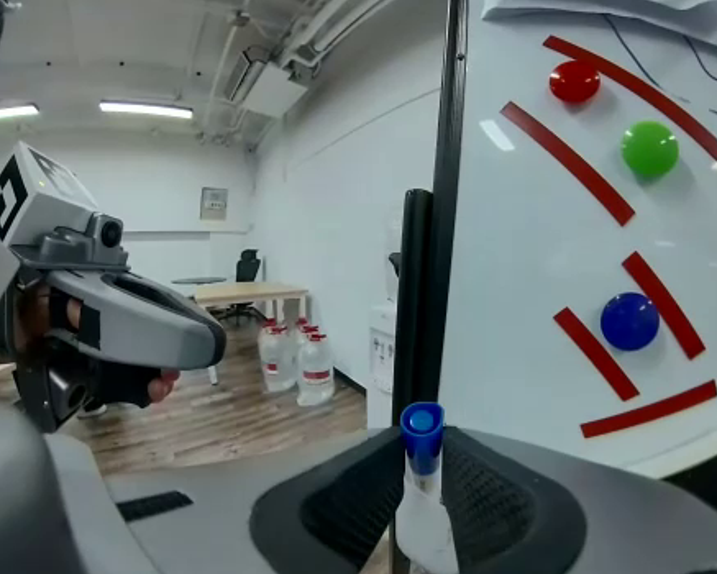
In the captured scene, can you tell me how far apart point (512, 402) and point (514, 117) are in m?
0.186

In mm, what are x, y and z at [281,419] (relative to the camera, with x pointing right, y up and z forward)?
(-589, -926, 1674)

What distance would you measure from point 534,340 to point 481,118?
5.96 inches

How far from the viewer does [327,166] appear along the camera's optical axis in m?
2.246

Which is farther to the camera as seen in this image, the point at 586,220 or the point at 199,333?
the point at 199,333

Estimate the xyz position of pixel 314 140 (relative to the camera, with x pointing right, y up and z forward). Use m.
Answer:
(-0.520, 1.535, 2.497)

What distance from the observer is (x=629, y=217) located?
0.074 m

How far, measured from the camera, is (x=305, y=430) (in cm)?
154.8

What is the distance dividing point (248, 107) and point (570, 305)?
371.1cm

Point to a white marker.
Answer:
(422, 501)

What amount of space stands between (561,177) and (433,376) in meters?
0.161

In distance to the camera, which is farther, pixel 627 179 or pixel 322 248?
pixel 322 248

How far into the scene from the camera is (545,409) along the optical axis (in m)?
0.109

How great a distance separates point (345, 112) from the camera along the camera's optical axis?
2.016 metres

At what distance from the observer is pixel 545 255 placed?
11.1cm

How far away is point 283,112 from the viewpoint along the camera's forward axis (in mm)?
2824

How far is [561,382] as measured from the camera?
0.103 metres

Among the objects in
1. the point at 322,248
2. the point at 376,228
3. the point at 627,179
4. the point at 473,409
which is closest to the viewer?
the point at 627,179
